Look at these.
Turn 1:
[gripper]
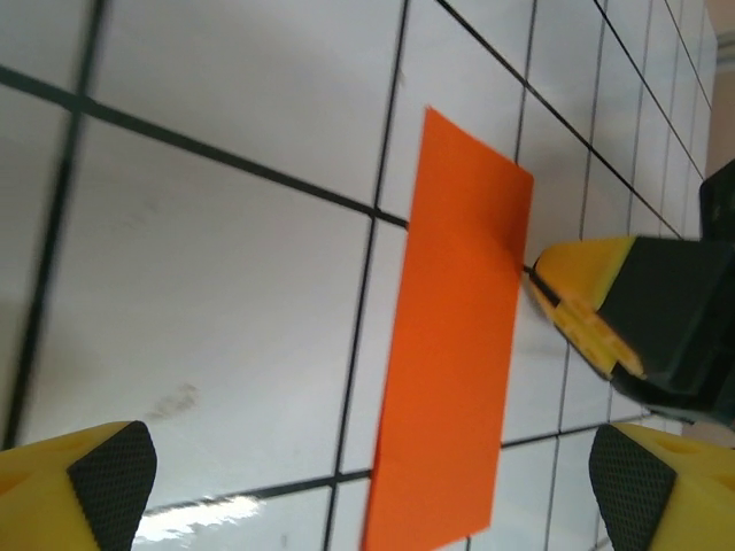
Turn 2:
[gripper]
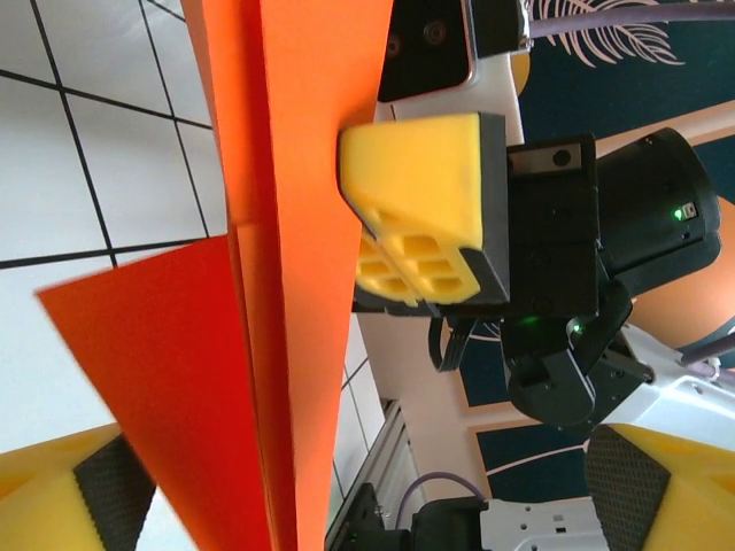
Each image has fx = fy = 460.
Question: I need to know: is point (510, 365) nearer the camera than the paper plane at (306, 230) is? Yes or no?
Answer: no

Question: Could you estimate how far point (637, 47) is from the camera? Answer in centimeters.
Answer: around 58.7 centimeters

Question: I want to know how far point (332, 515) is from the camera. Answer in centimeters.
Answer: around 46.4 centimeters

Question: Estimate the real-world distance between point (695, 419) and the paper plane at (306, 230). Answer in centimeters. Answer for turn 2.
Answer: around 28.1 centimeters

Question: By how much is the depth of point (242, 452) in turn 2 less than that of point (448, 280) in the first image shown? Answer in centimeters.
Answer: 11.9 centimeters

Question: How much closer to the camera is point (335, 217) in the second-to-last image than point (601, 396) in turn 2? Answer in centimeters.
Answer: 9.5 centimeters

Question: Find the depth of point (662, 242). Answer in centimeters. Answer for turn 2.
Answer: around 21.2 centimeters

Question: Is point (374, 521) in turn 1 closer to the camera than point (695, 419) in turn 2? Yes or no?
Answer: yes

